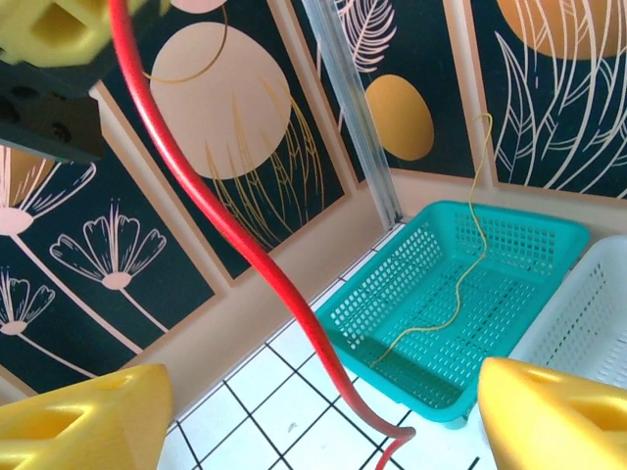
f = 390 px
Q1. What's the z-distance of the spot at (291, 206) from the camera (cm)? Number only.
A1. 79

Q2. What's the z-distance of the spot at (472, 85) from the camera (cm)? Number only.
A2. 59

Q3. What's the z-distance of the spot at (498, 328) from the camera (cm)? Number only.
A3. 57

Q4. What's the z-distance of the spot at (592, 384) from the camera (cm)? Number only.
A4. 7

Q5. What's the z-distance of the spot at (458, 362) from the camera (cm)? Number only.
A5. 55

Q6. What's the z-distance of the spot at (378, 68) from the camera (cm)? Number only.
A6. 71

